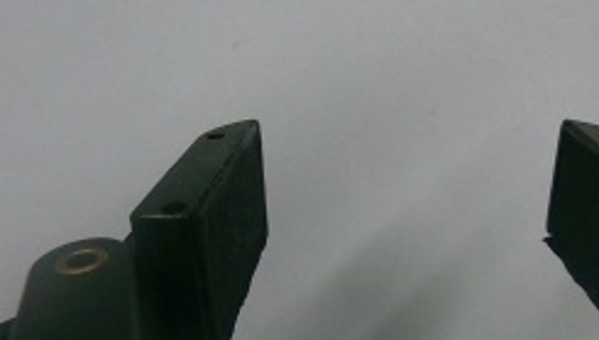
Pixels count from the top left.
Which one is farther, camera-wise: the spot at pixel (72, 280) or the spot at pixel (487, 262)? Tell me briefly.

The spot at pixel (487, 262), I'd say.

Which one is farther, camera-wise: the spot at pixel (370, 121) or the spot at pixel (441, 319)? Tell me briefly.

The spot at pixel (370, 121), I'd say.

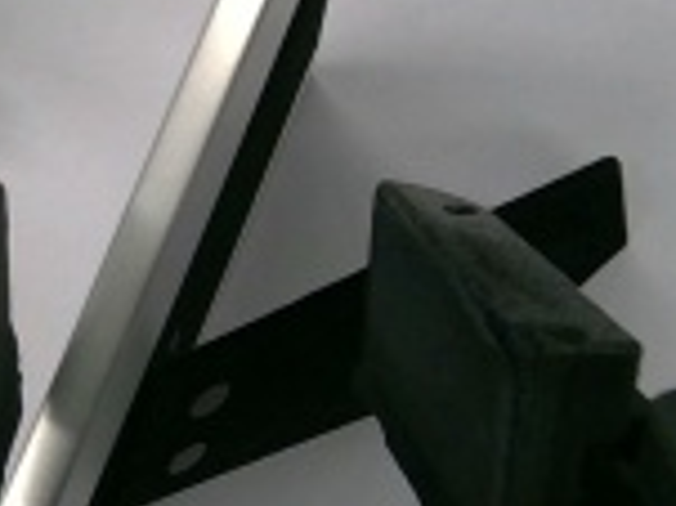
Which one is farther, camera-wise: the spot at pixel (149, 239) or the spot at pixel (633, 181)? Tell me briefly.

The spot at pixel (633, 181), I'd say.

Which one is farther, camera-wise: the spot at pixel (132, 163) or the spot at pixel (78, 467)? Tell me briefly.

The spot at pixel (132, 163), I'd say.

